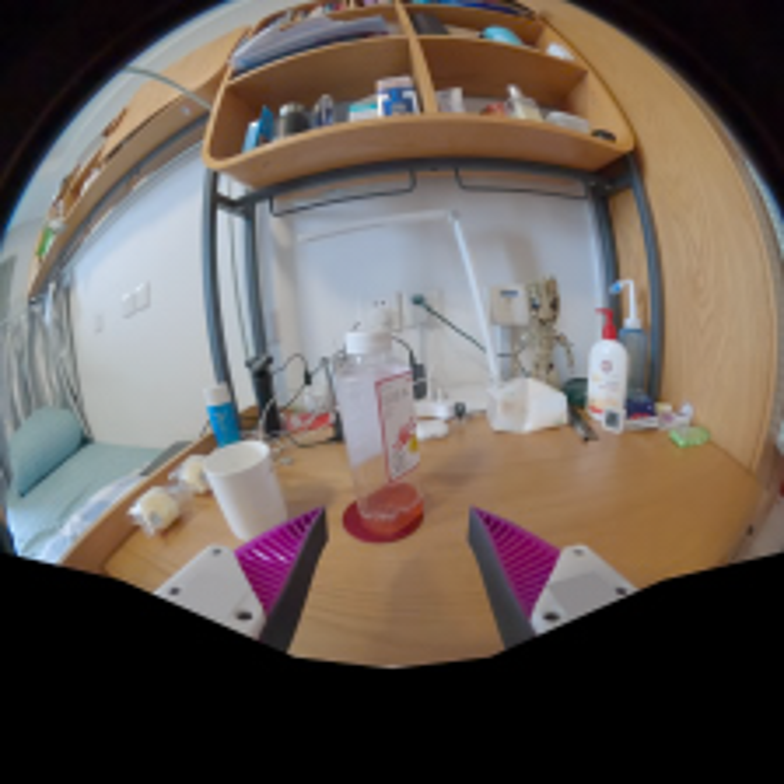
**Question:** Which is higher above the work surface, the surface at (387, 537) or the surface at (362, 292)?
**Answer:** The surface at (362, 292)

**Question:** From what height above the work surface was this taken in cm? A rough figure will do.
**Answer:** 21 centimetres

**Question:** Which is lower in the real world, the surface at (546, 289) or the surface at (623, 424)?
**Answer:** The surface at (623, 424)

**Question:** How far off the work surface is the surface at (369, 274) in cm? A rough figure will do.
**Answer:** 29 centimetres

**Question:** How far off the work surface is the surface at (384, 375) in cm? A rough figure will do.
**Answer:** 16 centimetres

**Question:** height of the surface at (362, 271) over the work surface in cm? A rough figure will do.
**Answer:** 30 centimetres

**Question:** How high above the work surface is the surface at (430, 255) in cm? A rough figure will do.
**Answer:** 32 centimetres

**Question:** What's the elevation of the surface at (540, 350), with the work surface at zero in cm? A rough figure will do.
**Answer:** 11 centimetres

